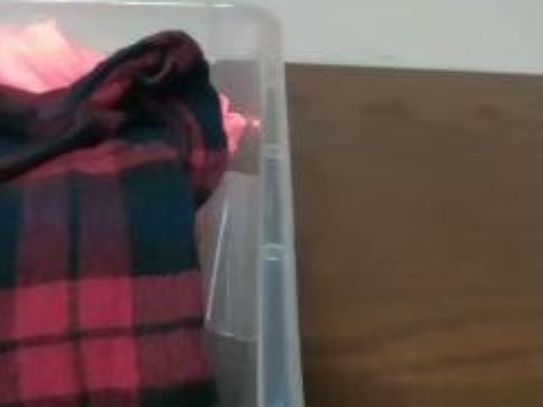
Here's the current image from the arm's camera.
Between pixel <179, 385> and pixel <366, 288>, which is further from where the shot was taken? Pixel <366, 288> sits farther back.
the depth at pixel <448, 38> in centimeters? Estimated at 60.2 cm.
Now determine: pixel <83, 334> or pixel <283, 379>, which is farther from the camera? Pixel <83, 334>, it's more distant.
